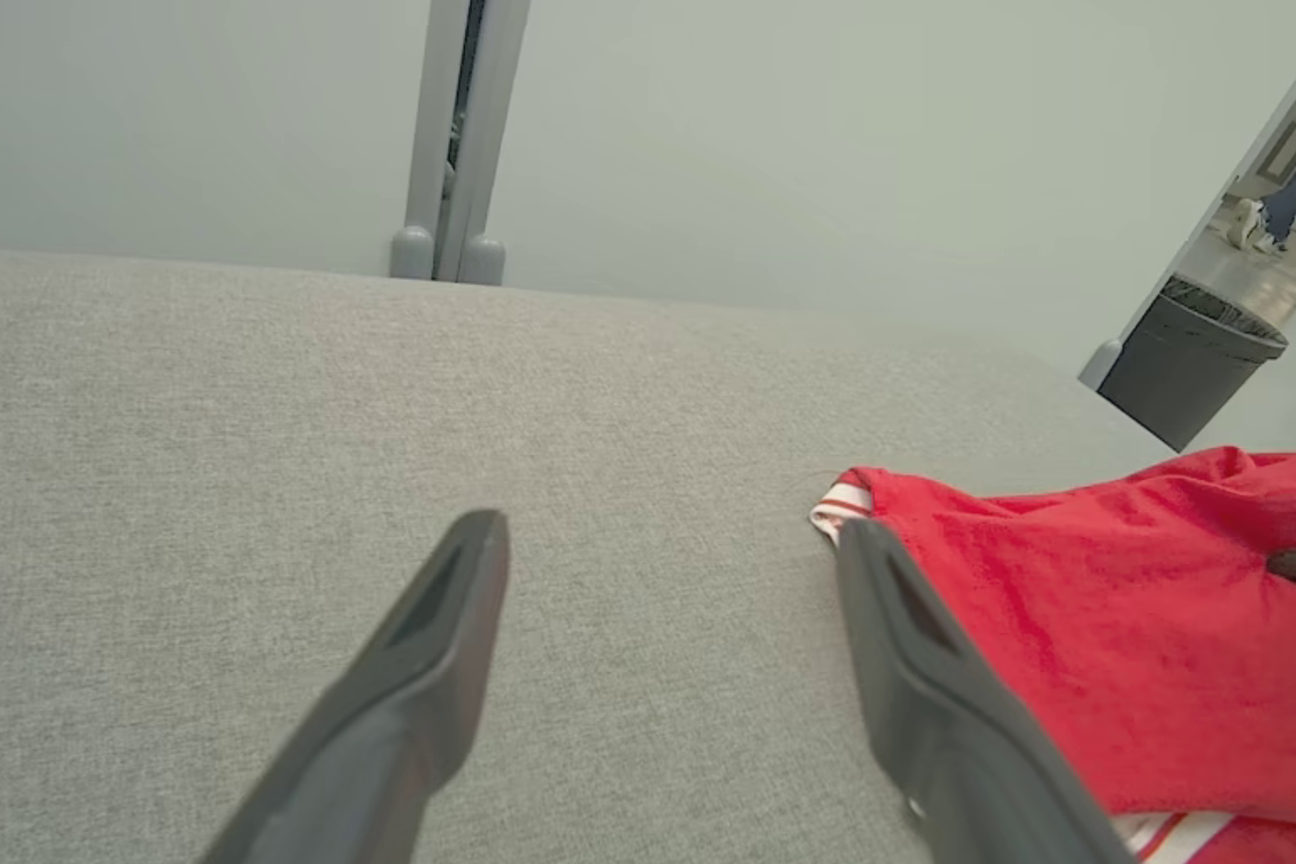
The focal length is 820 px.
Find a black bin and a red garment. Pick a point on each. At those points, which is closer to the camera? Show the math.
Black bin: pixel (1199, 344), depth ≈ 124.0 cm
Red garment: pixel (1207, 686), depth ≈ 31.0 cm
Comparison: 31.0 < 124.0
Closer: red garment
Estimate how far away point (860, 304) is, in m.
1.052
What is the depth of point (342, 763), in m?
0.069
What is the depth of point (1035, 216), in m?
1.054
